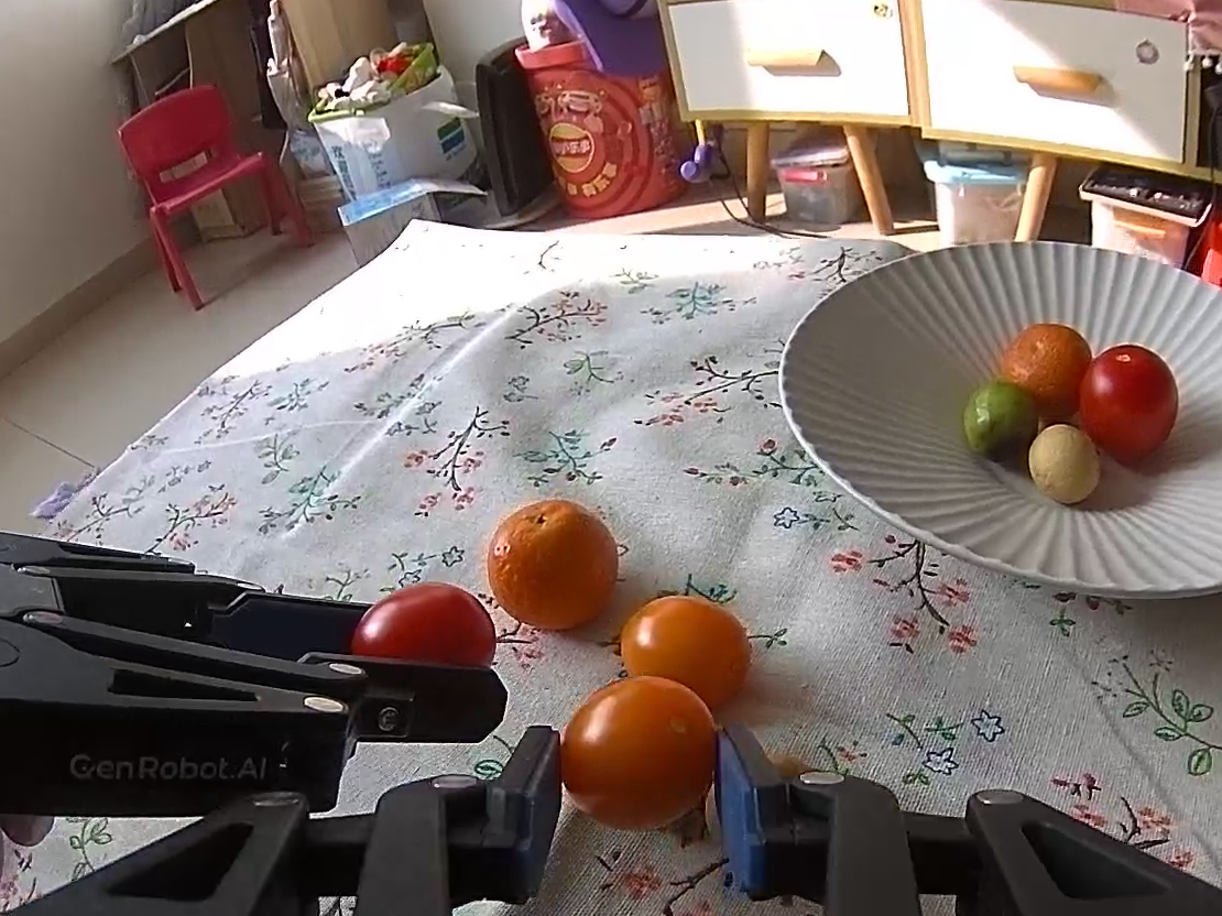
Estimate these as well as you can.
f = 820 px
Seen from the camera, of the orange fruit seen at <553, 554> and the red tomato seen at <436, 623> the further one is the orange fruit.
The physical width of the orange fruit seen at <553, 554> comes out to 42 millimetres.
